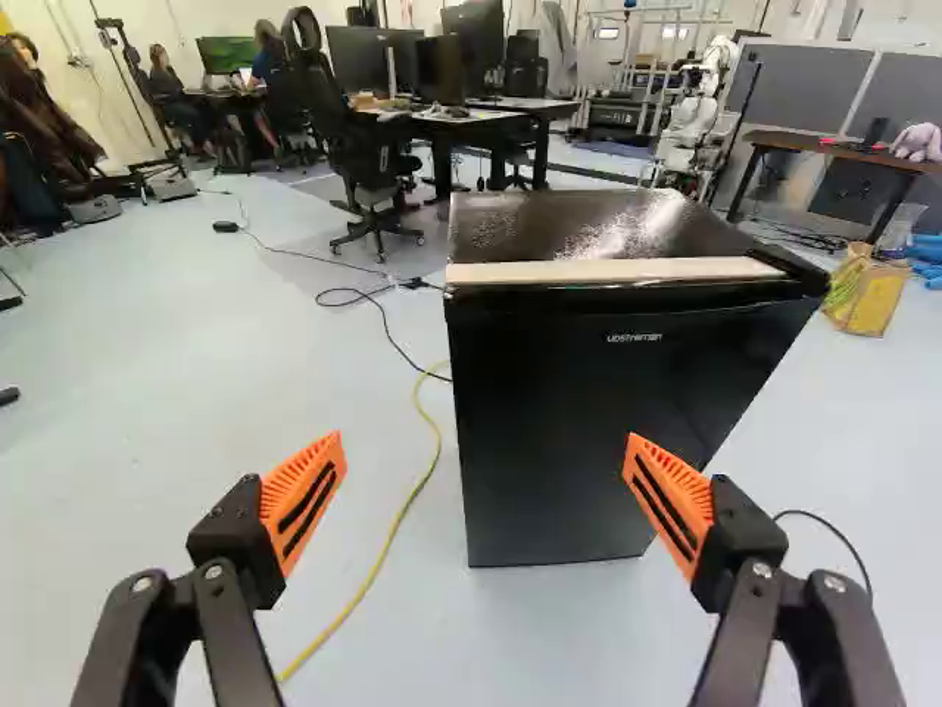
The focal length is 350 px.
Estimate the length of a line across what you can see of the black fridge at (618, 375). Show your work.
Real size ≈ 44.6 cm
Endpoints: (453, 381), (772, 370)
Apparent size = √((772 - 453)² + (381 - 370)²) = 319 px
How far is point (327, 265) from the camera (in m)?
2.226
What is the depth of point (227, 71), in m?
3.457
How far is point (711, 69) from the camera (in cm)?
214.0
